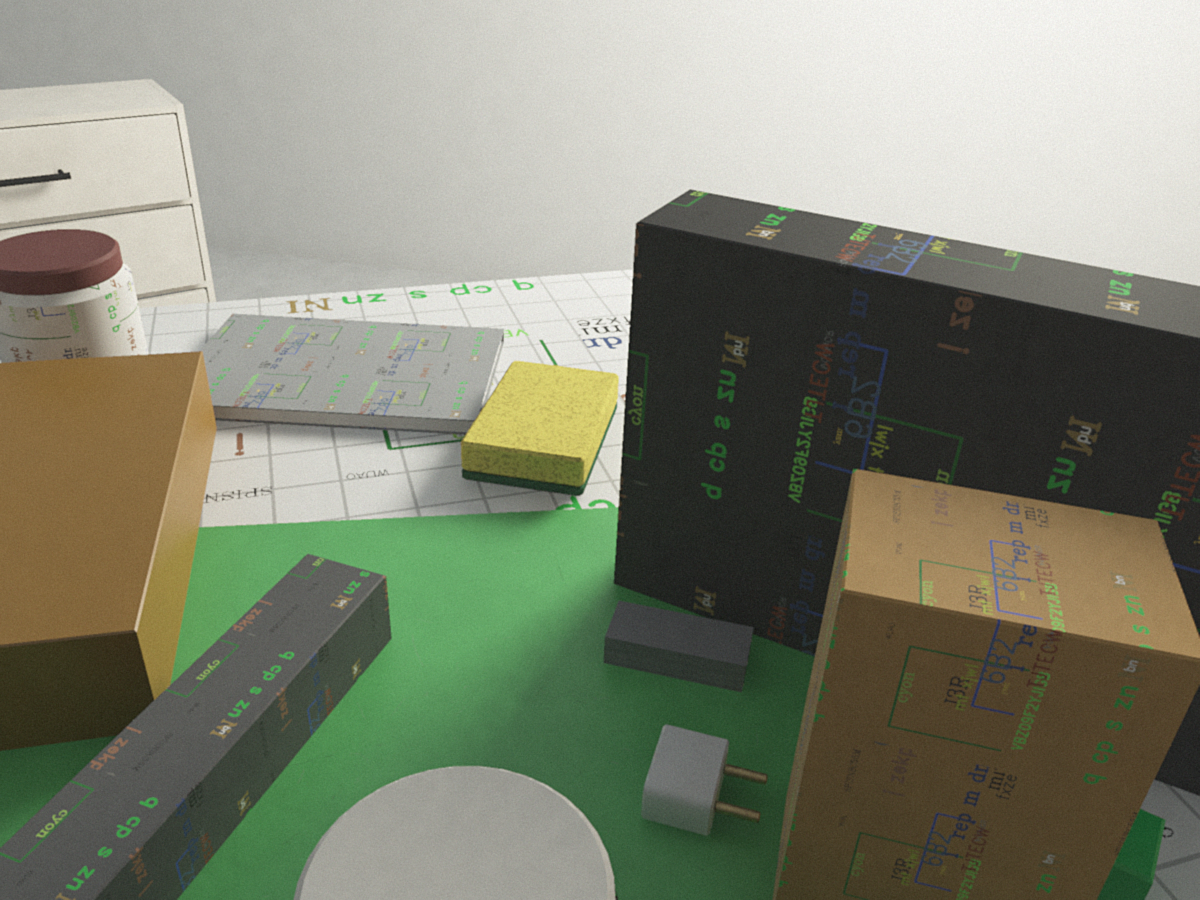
Query: From the camera, how far is the book seen at x=351, y=373?
Result: 67.8 centimeters
Query: From this vantage point, how far off is the sponge seen at x=541, y=428?
Result: 59.6 centimeters
Query: How far from the camera would you say the jar seen at x=66, y=298 is?
Result: 59.0 centimeters
